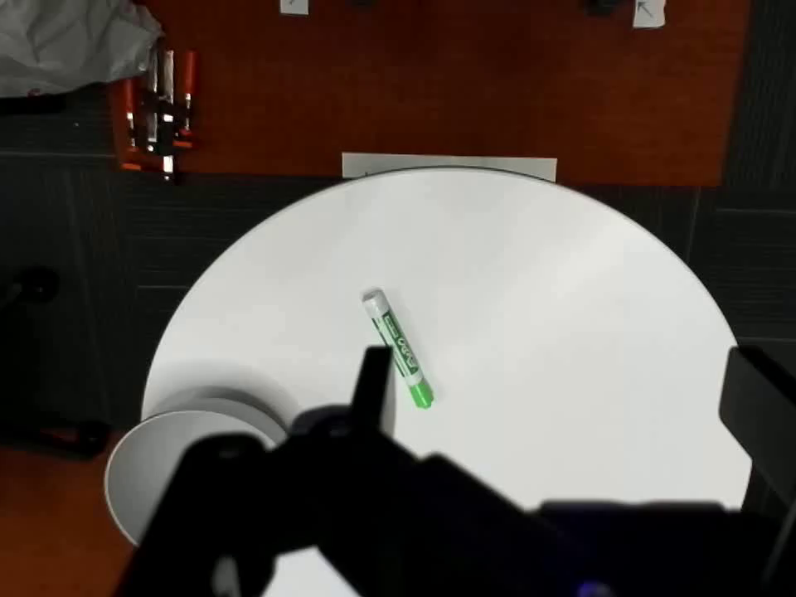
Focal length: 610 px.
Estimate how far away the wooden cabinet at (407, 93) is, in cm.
119.6
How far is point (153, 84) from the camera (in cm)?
116.5
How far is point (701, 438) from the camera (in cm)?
60.2
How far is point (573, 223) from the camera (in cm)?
52.5
